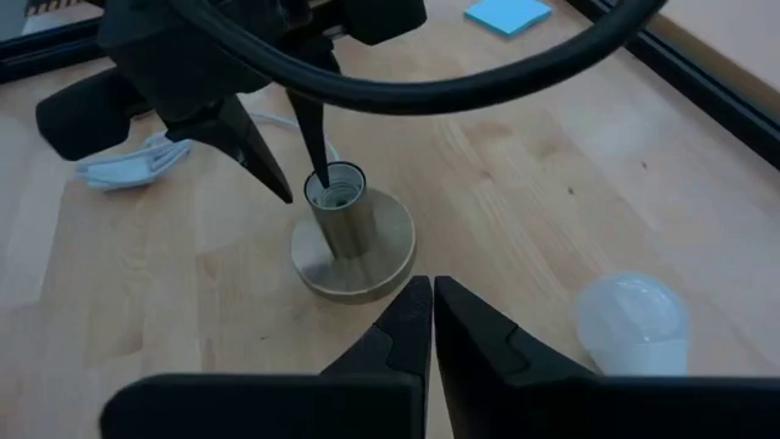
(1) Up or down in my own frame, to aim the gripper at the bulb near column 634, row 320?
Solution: Down
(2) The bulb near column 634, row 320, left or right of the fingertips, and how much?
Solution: Right: 15.3 centimetres
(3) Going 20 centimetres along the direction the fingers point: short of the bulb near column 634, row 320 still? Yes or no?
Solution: No
